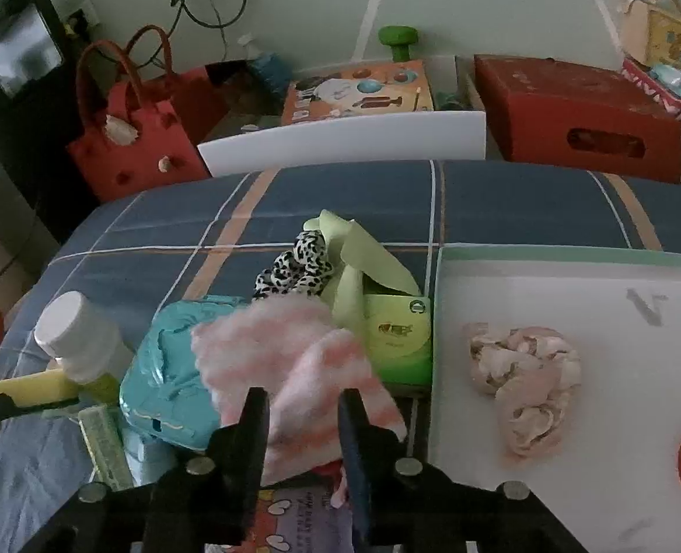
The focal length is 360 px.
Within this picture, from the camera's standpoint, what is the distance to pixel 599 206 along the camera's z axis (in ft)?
0.964

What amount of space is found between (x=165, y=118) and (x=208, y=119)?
0.275ft

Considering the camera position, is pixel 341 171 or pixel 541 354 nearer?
pixel 541 354

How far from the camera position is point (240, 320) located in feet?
0.542

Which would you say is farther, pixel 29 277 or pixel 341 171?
pixel 29 277

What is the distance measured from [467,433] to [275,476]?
4.45 inches

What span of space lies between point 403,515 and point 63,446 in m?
0.318

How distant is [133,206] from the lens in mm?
468

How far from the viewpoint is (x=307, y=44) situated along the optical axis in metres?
0.610

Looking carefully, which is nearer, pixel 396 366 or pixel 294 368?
pixel 294 368

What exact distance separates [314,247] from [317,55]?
0.566 meters

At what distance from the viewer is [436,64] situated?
23.25 inches

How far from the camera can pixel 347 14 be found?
0.556 metres

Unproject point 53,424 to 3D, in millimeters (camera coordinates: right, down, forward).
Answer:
(-268, 137, 237)

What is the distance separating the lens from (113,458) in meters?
0.151

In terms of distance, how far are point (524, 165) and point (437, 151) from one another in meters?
0.112

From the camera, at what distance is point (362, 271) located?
0.247m

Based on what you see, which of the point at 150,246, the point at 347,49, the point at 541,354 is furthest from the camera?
the point at 347,49

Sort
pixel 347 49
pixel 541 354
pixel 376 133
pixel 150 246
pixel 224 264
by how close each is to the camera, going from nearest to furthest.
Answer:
1. pixel 541 354
2. pixel 224 264
3. pixel 150 246
4. pixel 376 133
5. pixel 347 49

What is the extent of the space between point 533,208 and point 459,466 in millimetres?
247

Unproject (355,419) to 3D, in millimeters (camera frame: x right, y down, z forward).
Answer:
(5, 40, 96)

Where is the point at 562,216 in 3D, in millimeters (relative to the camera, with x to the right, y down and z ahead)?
(213, -61, 294)

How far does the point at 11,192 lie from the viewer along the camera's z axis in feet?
1.583
